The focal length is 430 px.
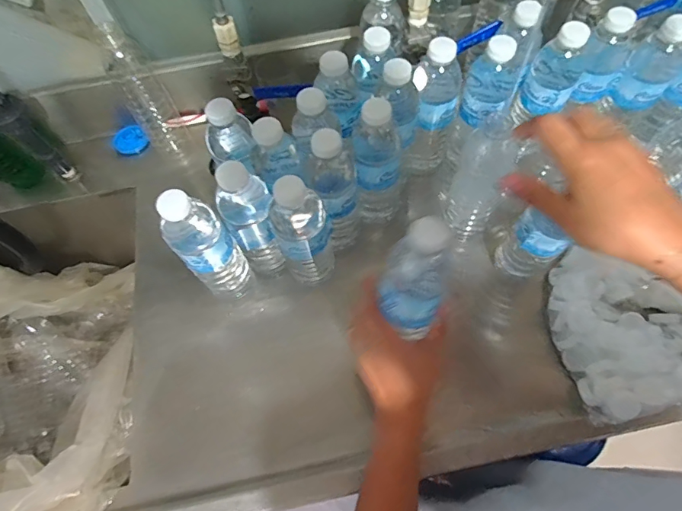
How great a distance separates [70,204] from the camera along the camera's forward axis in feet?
2.47

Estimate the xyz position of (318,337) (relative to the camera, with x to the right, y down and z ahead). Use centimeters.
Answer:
(-3.0, 11.4, 60.2)

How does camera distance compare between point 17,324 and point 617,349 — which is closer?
point 617,349

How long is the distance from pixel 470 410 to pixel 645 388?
9.28 inches

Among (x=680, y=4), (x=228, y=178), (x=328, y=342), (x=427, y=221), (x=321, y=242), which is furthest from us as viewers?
(x=680, y=4)

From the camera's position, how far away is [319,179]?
48.6 centimetres

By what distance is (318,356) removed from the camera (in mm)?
596

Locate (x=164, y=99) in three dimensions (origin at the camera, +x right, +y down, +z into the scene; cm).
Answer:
(-26.8, -23.7, 66.0)

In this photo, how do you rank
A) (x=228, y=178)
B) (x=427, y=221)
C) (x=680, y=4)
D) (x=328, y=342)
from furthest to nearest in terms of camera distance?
1. (x=680, y=4)
2. (x=328, y=342)
3. (x=228, y=178)
4. (x=427, y=221)

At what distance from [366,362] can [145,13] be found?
63.3cm

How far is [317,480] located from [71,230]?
601 millimetres

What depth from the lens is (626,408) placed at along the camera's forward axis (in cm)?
47.9

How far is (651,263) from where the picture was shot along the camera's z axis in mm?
300

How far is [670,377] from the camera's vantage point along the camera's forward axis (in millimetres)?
475

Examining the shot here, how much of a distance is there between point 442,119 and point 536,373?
37.1 cm

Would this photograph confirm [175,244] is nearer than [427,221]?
No

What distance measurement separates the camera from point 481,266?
61.3cm

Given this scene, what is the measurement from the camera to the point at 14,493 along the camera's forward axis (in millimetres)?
437

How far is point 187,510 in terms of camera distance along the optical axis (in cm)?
47.9

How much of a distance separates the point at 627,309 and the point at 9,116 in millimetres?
827

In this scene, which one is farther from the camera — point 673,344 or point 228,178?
point 673,344

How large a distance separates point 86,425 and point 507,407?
1.768ft

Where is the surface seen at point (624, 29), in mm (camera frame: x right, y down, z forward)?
(325, -260, 497)
